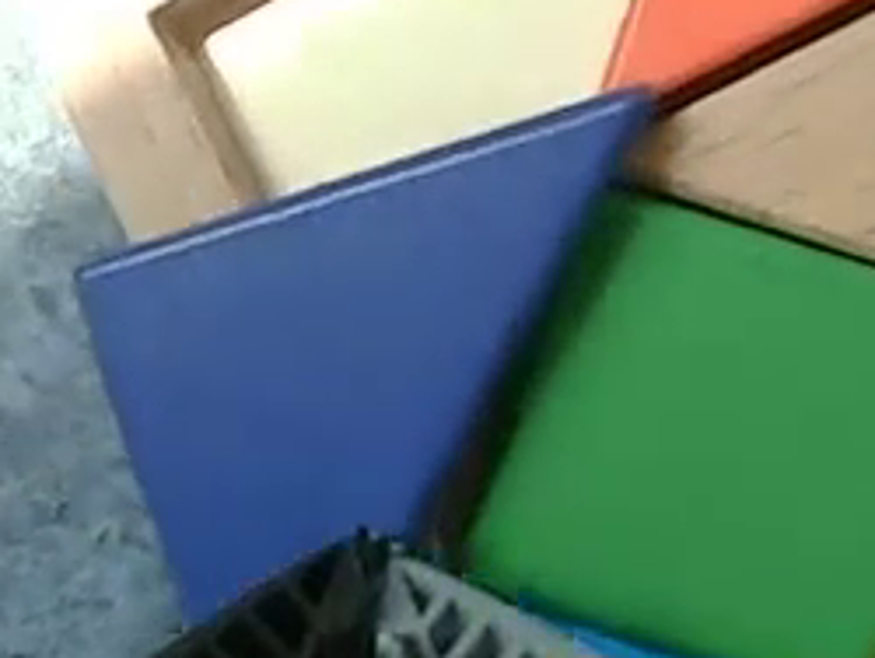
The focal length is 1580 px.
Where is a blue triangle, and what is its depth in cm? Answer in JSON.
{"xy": [302, 351], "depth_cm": 12.6}
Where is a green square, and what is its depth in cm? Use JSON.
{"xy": [747, 404], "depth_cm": 12.8}
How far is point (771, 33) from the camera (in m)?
0.12
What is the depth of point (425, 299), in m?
0.12
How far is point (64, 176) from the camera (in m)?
0.14
